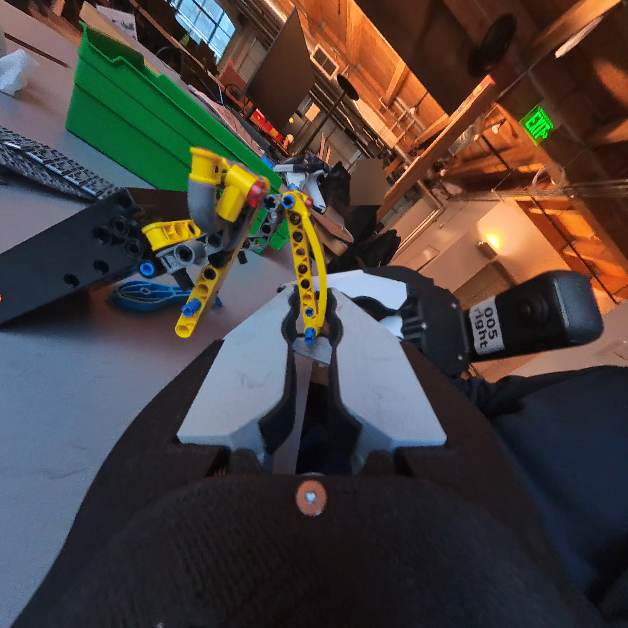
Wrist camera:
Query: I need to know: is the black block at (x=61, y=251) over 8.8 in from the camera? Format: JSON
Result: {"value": false}
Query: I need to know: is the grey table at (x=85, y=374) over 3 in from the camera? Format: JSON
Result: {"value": true}
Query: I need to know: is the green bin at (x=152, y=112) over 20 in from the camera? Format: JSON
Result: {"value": false}
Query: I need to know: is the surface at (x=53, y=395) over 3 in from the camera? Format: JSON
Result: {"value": true}
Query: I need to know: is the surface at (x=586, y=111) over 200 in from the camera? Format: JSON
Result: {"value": false}
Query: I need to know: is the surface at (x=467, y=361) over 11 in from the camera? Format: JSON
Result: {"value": false}
